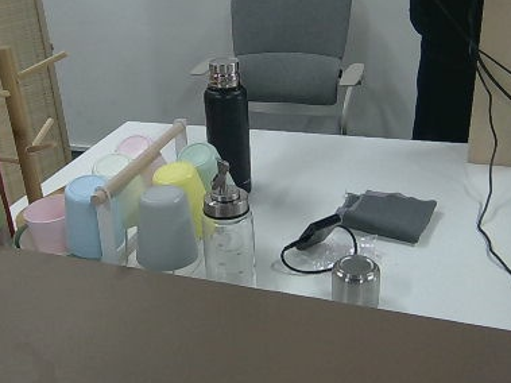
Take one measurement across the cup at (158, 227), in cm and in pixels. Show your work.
Real span: about 6.0 cm
Opposite edges: (139, 227), (192, 227)
Span in pixels = 192 - 139 = 53 px
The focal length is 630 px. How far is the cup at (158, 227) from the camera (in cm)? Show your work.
Distance = focal length * real span / span in pixels = 630 * 6.0 / 53 = 71.3 cm
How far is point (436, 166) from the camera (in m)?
1.108
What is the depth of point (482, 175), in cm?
106.2
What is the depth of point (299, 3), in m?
2.230
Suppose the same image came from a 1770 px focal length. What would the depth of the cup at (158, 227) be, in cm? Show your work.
Distance = focal length * real span / span in pixels = 1770 * 6.0 / 53 = 200.4 cm
